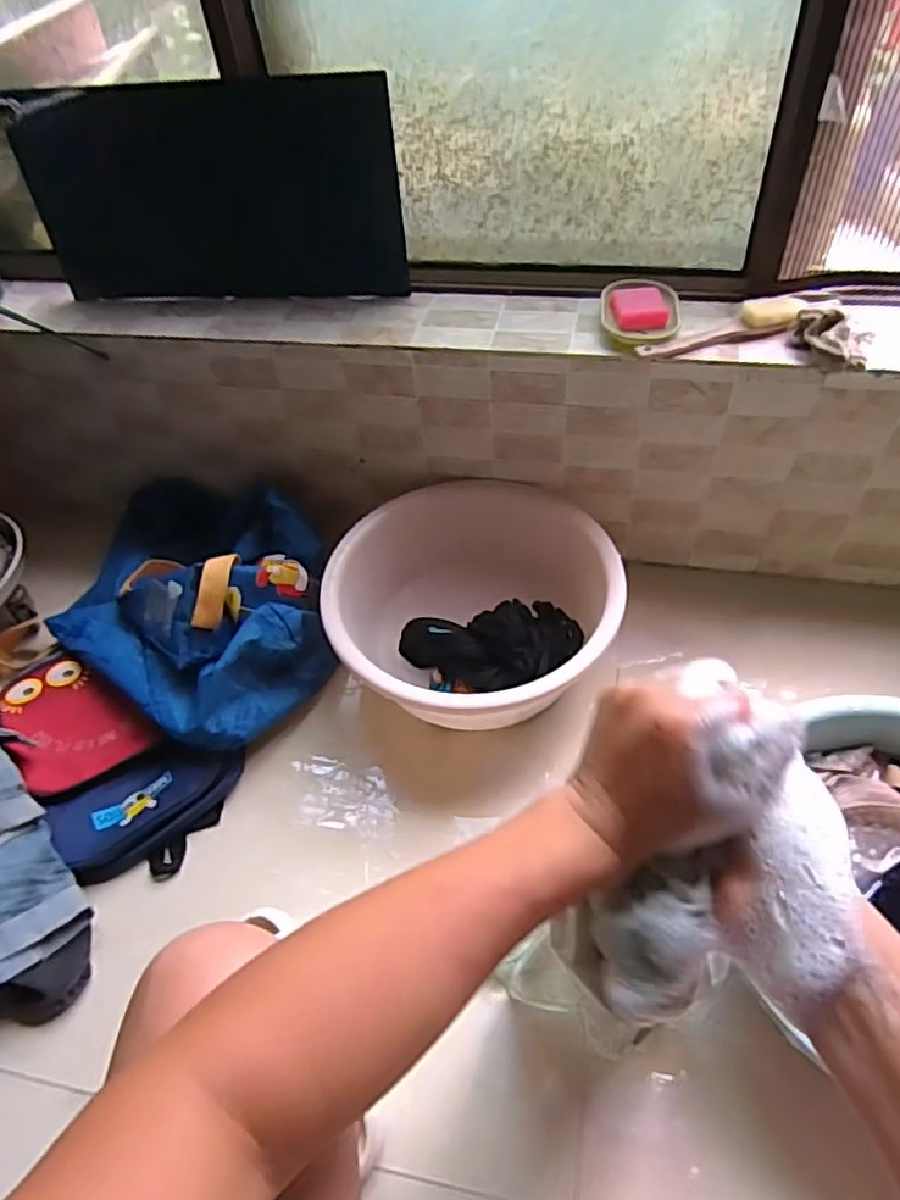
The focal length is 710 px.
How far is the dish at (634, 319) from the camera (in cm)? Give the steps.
Edge pixels: (600, 315), (679, 315)
Physical size ≈ 10.0 cm
Size in pixels = 679 - 600 = 79 px
Distance from the camera = focal length × physical size / size in pixels = 710 × 10.0 / 79 = 89.9 cm
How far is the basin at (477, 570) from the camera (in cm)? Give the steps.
Edge pixels: (318, 603), (626, 601)
Physical size ≈ 41.7 cm
Size in pixels = √((626 - 318)² + (603 - 601)²) = 308 px
Distance from the camera = focal length × physical size / size in pixels = 710 × 41.7 / 308 = 96.1 cm
